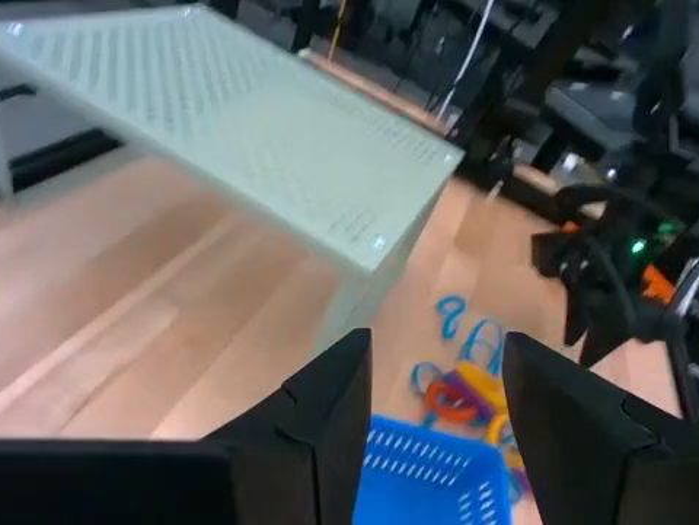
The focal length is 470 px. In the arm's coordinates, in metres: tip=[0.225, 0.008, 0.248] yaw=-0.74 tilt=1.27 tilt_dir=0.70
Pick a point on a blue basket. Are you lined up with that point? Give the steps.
Blue basket: at (436, 474)
Where the gripper would land, going straight down: below the image
Error right in the image ~ 0.126 m
Error up in the image ~ 0.112 m
Image right, in the arm's axes = (cos(yaw), sin(yaw)) = (cos(-0.74), sin(-0.74)) = (0.738, -0.674)
Image up, in the arm's axes = (-sin(yaw), cos(yaw)) = (0.674, 0.738)
Move = error right * image right + error up * image up = 0.126 * (0.738, -0.674) + 0.112 * (0.674, 0.738) = (0.168, -0.002) m
New position = tip + move = (0.225, 0.008) + (0.168, -0.002) = (0.393, 0.006) m
Distance to move = sqrt(0.168**2 + (-0.002)**2) = 0.168 m
Lined up (within 0.02 m)? 0.168 >= 0.02, so no
